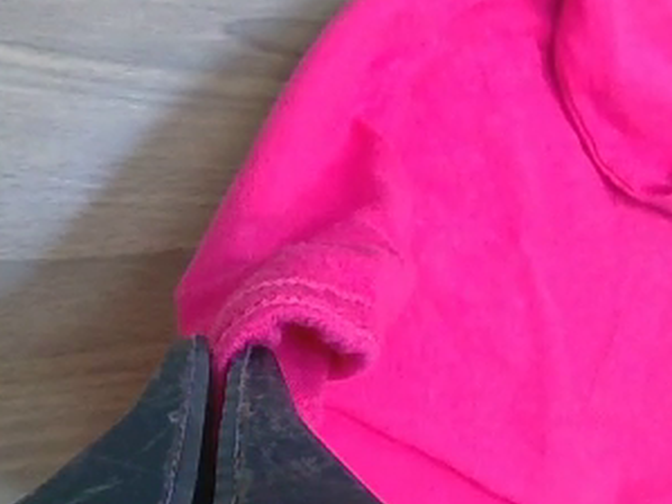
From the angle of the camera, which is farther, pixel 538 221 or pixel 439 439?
pixel 538 221

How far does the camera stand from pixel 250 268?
228 mm

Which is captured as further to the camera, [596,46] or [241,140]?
[596,46]

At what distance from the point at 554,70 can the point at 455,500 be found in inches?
6.18

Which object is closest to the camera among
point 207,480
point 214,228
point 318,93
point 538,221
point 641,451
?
point 207,480

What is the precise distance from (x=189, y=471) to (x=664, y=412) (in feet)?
1.010

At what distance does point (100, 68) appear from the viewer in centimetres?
24.4

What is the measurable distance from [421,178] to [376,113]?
28mm

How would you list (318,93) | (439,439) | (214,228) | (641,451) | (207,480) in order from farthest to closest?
(641,451)
(439,439)
(318,93)
(214,228)
(207,480)

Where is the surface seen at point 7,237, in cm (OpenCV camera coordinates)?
(-8.8, -0.4, 22.9)

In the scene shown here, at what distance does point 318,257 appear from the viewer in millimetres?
223

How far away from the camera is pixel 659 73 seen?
0.339 metres

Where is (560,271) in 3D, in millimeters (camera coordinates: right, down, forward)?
(81, 7, 329)

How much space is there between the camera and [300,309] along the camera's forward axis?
0.514 ft

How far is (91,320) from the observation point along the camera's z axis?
241 mm

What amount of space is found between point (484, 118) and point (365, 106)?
51 mm

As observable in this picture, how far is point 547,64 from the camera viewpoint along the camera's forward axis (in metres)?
0.327

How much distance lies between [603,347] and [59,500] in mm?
292

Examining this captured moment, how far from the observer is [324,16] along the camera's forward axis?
0.285 m

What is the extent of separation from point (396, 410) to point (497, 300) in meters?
0.056

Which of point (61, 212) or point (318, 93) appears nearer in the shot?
point (61, 212)

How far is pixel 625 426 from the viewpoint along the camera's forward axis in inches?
13.65

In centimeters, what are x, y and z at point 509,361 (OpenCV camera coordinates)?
(6.0, 3.8, 31.3)
